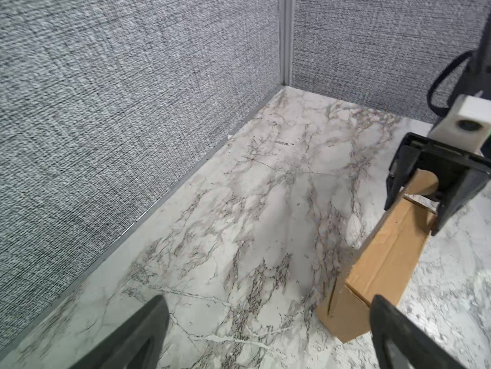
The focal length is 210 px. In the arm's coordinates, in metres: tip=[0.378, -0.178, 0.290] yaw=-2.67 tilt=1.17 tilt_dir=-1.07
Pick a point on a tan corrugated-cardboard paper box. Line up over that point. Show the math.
Tan corrugated-cardboard paper box: at (381, 272)
Going straight down, the gripper lands at: (275, 353)
Offset right in the image ≈ 0.104 m
Offset up in the image ≈ 0.045 m
Image right, in the arm's axes = (cos(yaw), sin(yaw)) = (cos(-2.67), sin(-2.67)) = (-0.891, -0.454)
Image up, in the arm's axes = (-sin(yaw), cos(yaw)) = (0.454, -0.891)
Move = offset right × image right + offset up × image up = 0.104 × (-0.891, -0.454) + 0.045 × (0.454, -0.891) = (-0.072, -0.087) m
Goal = tip + move = (0.378, -0.178) + (-0.072, -0.087) = (0.306, -0.265) m
Length of the move = √((-0.072)² + (-0.087)²) = 0.113 m
Lined up before moving (within 0.02 m)? 0.113 ≥ 0.02, so no
